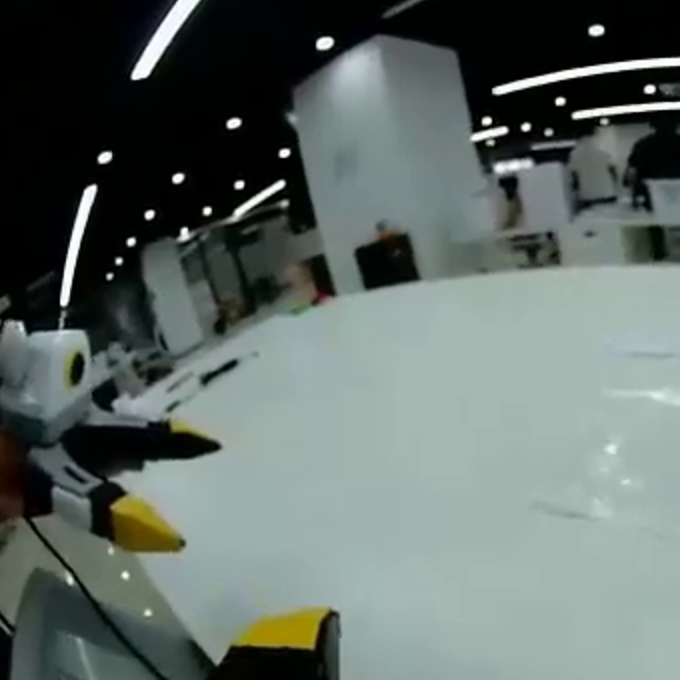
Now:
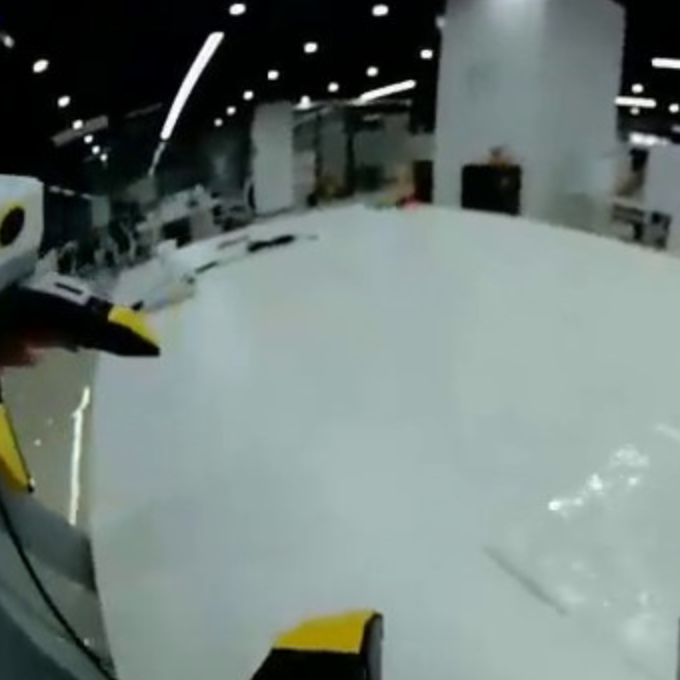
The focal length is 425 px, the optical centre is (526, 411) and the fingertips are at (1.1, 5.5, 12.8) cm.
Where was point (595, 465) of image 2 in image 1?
[573, 435]
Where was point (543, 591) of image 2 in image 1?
[580, 518]
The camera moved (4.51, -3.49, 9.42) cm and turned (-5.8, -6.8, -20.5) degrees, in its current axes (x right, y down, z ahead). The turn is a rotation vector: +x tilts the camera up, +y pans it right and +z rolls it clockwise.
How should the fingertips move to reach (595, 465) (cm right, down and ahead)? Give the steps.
Match in image 1: (573, 435)
Lens distortion: small
Without the rotation = (573, 435) rotated by (5.8, 6.8, 20.5) degrees = (620, 417)
Shift in y = 417 − 465 = -48 px
Pixels from centre = 417 − 411 = 6 px
Depth = (focal length × move down − pixels from centre × move ahead) ÷ shift = (425 × (-3.49) − 6 × 9.42) ÷ (-48) = (-1483.25 − 56.52) ÷ (-48) = -1539.77 ÷ (-48) = 32.1 cm
Right of the camera = (x − centre x) × depth ÷ focal length = (595 − 526) × 32.1 ÷ 425 = 5.2 cm
Down from the camera = (y − centre y) × depth ÷ focal length = (465 − 411) × 32.1 ÷ 425 = 4.1 cm
From the fingertips = (right, down, depth) − fingertips = (5.2, 4.1, 32.1) − (1.1, 5.5, 12.8) = (4.1, -1.4, 19.3) cm
Between the fingers? no
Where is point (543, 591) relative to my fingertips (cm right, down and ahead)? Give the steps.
Match in image 1: (580, 518)
Lens distortion: too large to triangulate
Depth by eye ≈ 23.2 cm
Right of the camera ≈ 1.0 cm
Down from the camera ≈ 10.4 cm
From the fingertips = (right, down, depth) − fingertips = (1.0, 10.4, 23.2) − (1.1, 5.5, 12.8) = (-0.1, 4.9, 10.4) cm
Between the fingers? no
